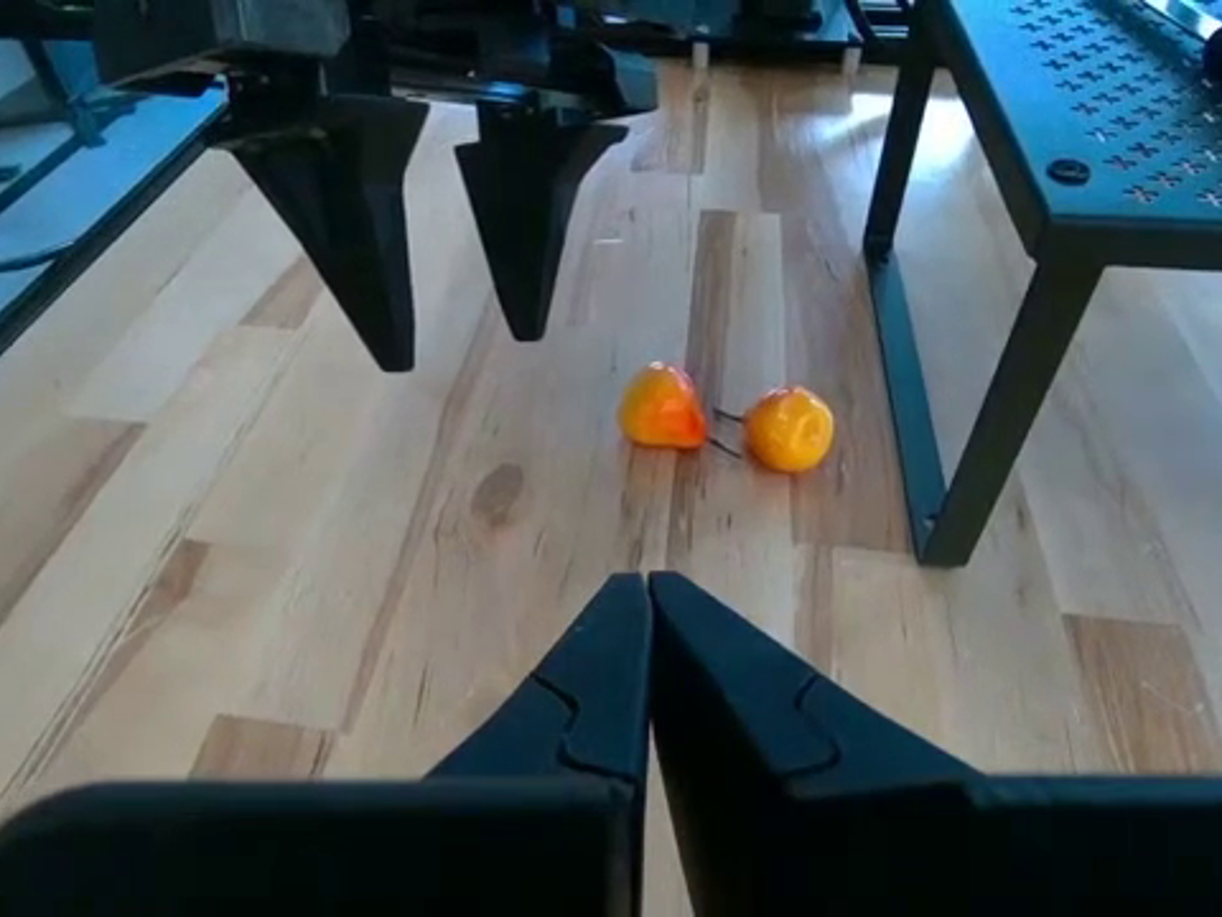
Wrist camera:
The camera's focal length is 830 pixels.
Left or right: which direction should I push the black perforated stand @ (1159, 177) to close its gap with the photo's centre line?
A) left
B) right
A
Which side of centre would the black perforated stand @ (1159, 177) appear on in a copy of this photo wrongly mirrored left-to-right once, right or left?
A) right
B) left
B
